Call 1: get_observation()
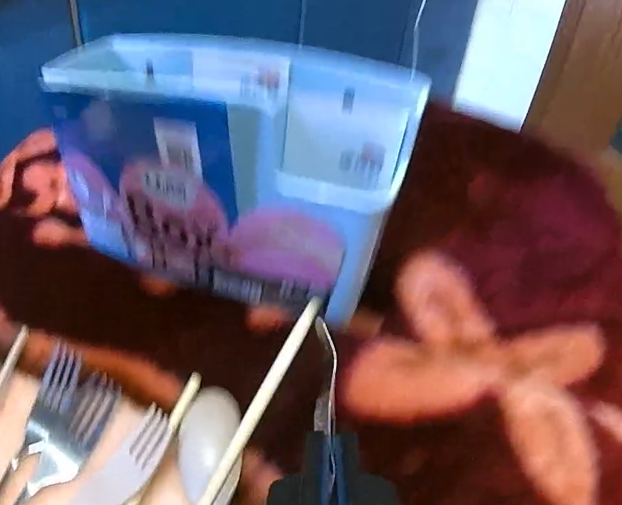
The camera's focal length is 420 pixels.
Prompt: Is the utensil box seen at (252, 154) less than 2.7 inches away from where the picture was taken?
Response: No.

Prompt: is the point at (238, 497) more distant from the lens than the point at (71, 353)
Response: No.

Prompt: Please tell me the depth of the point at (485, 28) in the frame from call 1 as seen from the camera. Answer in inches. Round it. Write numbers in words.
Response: Forty-eight inches.

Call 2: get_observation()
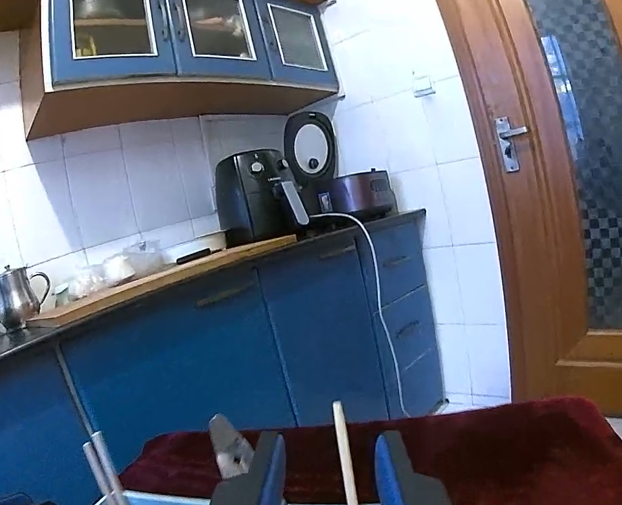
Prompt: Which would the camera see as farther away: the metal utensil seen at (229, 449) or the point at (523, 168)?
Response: The point at (523, 168).

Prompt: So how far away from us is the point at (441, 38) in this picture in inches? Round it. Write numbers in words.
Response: Fifty inches.

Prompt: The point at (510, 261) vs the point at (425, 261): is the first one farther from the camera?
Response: No.

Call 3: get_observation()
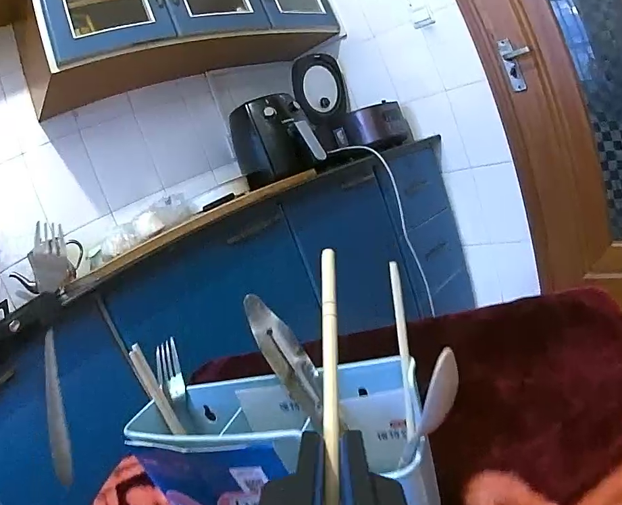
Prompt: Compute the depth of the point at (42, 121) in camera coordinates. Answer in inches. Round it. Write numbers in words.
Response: Forty-one inches.

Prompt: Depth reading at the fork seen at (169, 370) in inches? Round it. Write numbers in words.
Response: Eleven inches.

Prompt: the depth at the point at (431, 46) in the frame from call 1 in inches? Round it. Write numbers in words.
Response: Forty-six inches.

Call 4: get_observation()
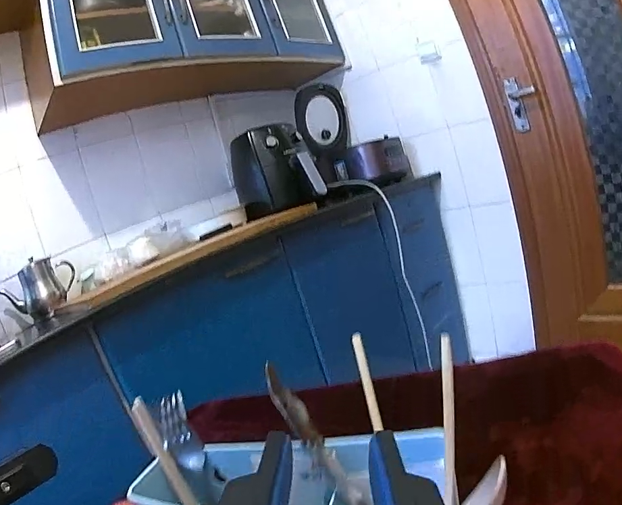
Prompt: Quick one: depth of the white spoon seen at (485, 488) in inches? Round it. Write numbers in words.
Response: Six inches.

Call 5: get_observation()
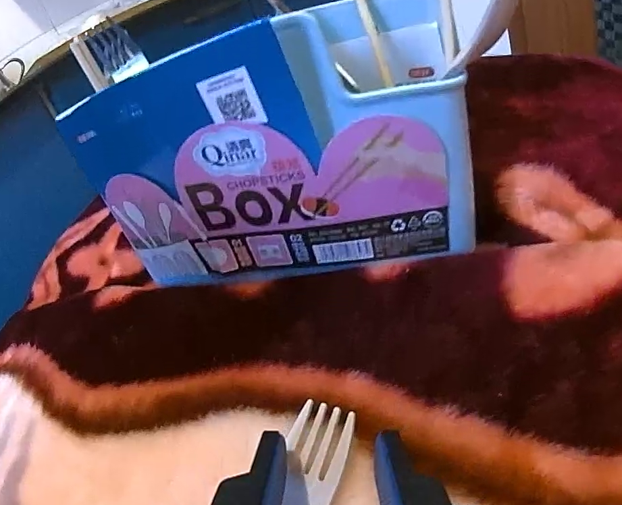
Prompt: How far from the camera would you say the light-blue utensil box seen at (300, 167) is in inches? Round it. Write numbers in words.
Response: Six inches.

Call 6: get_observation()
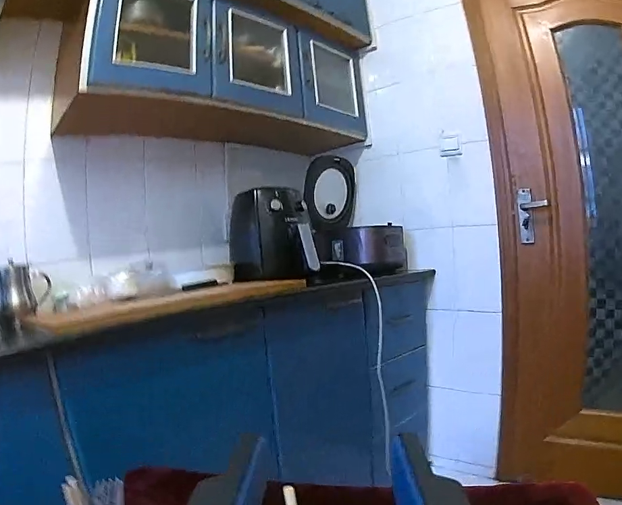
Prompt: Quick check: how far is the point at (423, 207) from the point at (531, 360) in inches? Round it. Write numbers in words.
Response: Twenty-six inches.

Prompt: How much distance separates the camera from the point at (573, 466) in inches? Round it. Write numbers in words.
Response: Forty-one inches.

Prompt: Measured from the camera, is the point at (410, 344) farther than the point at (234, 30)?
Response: Yes.

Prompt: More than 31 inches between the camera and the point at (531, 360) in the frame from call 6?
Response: Yes.

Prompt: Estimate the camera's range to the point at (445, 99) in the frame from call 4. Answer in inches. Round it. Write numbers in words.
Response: Fifty-three inches.

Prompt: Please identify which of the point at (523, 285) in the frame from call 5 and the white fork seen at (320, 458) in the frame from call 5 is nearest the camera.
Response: The white fork seen at (320, 458) in the frame from call 5.

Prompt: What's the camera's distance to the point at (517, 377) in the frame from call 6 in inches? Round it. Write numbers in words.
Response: Forty-eight inches.

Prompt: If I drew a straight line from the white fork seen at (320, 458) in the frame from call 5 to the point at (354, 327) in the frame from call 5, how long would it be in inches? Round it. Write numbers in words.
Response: Two inches.

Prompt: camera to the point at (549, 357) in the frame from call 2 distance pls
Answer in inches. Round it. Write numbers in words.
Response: Forty-eight inches.

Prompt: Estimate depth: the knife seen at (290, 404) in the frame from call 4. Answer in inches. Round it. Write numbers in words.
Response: Eight inches.

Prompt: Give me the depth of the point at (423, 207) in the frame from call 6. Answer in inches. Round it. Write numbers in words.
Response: Fifty-eight inches.

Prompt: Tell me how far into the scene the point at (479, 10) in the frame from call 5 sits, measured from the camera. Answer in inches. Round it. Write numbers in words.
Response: Five inches.

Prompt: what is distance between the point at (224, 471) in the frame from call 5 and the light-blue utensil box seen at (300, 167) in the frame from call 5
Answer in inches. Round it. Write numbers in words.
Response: Five inches.

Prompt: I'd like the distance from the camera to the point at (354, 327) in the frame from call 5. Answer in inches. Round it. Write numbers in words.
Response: Six inches.

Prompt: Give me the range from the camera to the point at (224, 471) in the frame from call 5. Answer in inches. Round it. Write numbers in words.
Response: Five inches.

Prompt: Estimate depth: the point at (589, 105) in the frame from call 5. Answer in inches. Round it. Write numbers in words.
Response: Ten inches.

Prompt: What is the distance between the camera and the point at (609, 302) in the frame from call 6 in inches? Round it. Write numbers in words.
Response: Forty-one inches.

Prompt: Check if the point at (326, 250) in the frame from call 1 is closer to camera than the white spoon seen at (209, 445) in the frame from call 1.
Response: No.

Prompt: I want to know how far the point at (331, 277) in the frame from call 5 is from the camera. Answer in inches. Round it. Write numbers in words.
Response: Seven inches.

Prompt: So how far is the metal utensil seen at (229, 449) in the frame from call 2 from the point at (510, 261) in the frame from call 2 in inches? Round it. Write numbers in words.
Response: Fifty-one inches.

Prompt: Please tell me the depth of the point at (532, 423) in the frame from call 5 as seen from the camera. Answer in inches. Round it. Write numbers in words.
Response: Four inches.

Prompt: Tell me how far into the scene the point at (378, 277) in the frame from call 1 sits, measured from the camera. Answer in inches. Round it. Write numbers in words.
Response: Ten inches.

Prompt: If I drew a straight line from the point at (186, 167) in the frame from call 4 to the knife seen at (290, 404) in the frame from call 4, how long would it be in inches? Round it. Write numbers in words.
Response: Fifty-one inches.

